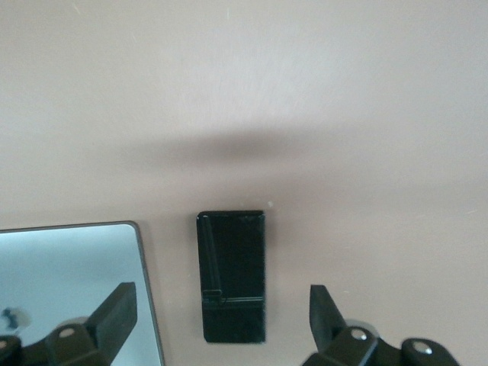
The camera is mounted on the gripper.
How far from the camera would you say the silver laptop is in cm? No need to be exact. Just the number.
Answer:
33
